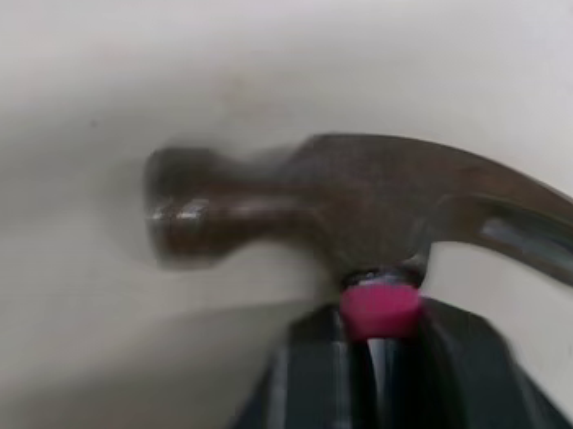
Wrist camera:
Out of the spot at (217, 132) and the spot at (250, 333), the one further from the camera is the spot at (217, 132).
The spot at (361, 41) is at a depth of 0.139 metres.
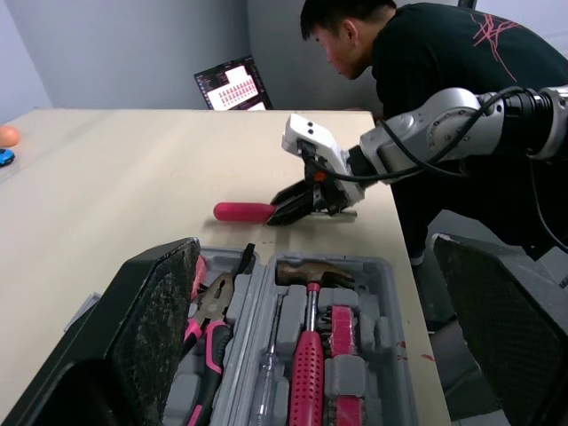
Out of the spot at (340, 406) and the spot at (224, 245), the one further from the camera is the spot at (224, 245).
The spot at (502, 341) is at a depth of 0.071 metres.
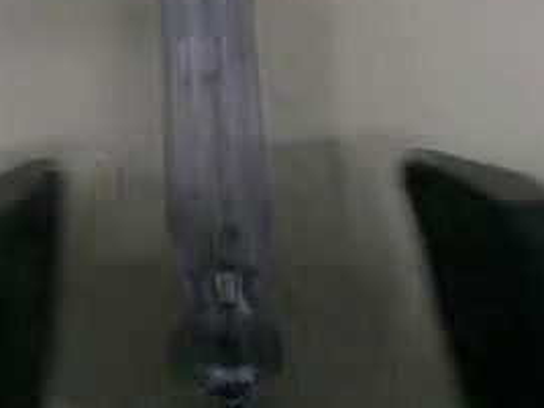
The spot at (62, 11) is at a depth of 0.118 metres.
